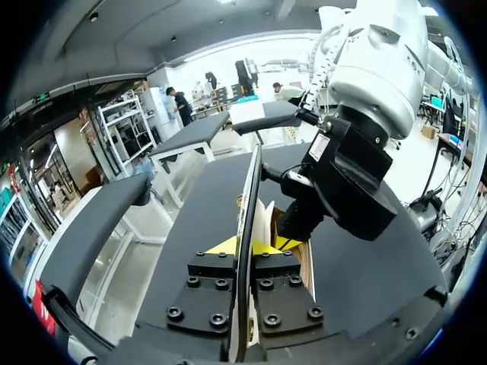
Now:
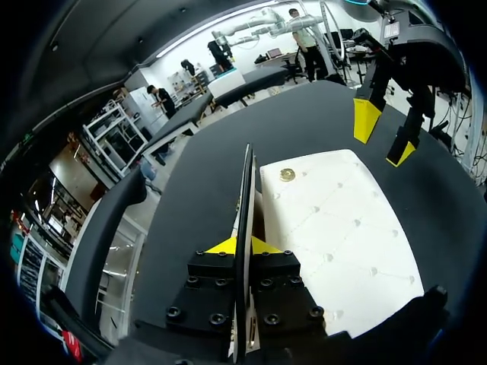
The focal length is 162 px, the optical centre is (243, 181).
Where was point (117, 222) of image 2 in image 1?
[118, 220]
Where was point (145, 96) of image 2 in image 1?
[164, 96]
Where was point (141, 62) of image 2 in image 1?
[168, 61]
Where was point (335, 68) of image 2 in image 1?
hidden
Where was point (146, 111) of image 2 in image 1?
[161, 111]
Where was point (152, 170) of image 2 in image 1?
[152, 171]
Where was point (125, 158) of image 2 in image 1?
[129, 151]
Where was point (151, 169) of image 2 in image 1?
[151, 169]
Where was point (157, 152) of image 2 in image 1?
[165, 159]
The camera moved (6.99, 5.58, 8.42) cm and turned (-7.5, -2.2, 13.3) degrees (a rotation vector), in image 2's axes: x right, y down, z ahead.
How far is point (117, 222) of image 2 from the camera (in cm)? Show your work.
In image 1: (118, 220)
Lens distortion: too large to triangulate
Depth by eye ≈ 66.9 cm
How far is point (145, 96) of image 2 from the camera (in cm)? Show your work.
In image 1: (164, 96)
Lens distortion: too large to triangulate
Depth by eye ≈ 412.6 cm
